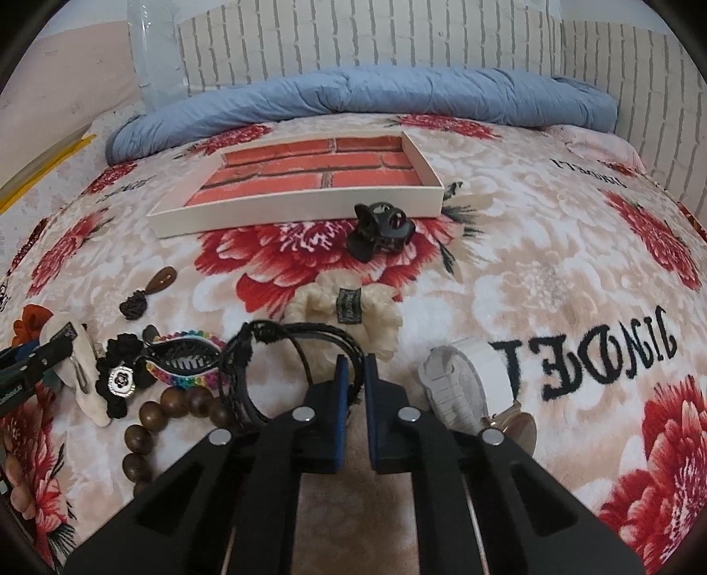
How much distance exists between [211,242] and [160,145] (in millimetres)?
850

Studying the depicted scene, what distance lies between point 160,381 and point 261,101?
32.46 inches

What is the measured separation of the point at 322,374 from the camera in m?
0.134

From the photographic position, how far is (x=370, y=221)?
207mm

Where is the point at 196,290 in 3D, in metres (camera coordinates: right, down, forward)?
(-0.136, 0.001, 0.208)

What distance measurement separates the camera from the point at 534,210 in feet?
0.879

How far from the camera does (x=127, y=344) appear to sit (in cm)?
14.9

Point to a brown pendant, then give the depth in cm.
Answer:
(163, 278), 21.4 cm

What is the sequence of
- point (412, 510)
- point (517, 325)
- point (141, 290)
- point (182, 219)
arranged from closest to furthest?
point (412, 510) → point (517, 325) → point (141, 290) → point (182, 219)

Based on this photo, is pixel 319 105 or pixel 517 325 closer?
pixel 517 325

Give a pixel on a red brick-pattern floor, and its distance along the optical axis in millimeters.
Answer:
(293, 172), 359 millimeters

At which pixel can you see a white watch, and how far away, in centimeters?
[459, 385], 14.0 centimeters

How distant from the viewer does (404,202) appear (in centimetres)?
24.8

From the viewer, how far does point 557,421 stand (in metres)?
0.113

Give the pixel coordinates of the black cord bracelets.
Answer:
(283, 349)

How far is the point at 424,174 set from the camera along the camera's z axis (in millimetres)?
300

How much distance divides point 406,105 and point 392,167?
0.475 metres

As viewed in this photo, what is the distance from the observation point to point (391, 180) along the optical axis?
0.324 meters

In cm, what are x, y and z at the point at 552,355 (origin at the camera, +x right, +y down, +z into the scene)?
(13.5, 4.5, 14.6)

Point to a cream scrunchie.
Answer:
[348, 309]

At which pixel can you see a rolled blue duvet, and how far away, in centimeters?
(353, 97), 64.6 centimeters

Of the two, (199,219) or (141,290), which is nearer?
(141,290)

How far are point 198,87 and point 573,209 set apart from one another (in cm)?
149.6
